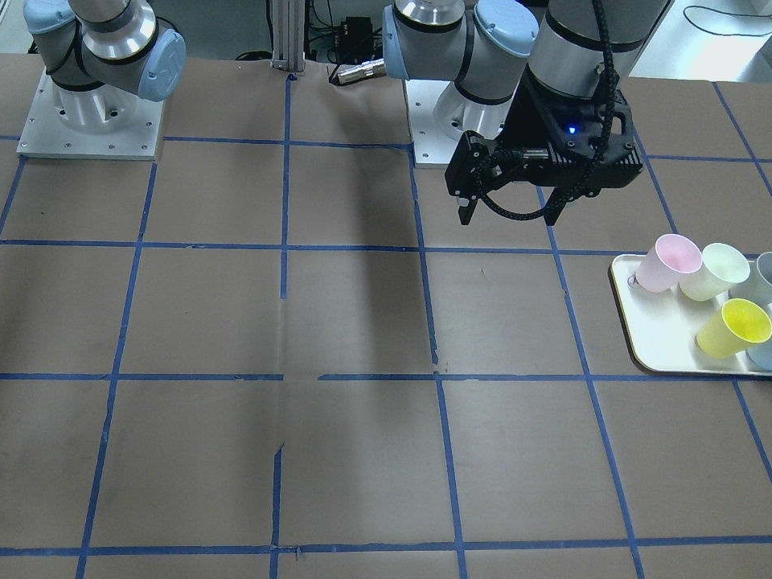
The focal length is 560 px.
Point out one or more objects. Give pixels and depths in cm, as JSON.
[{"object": "cream plastic tray", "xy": [661, 326], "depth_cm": 92.2}, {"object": "pink plastic cup", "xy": [671, 256], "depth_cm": 94.2}, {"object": "pale green plastic cup", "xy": [724, 266], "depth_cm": 93.0}]
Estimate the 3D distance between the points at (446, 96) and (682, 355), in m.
0.621
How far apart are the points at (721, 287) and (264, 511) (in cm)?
79.5
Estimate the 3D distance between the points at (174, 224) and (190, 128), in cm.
23.1
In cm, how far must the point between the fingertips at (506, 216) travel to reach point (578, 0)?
23.9
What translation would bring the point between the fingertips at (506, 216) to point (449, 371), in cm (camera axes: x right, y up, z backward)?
-0.1, -20.3, -26.9
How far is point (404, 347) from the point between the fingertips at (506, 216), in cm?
34.0
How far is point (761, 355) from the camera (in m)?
0.884
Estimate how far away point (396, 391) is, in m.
0.847
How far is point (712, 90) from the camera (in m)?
1.220
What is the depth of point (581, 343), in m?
0.902
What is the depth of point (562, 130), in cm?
42.6
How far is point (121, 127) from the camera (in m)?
1.068
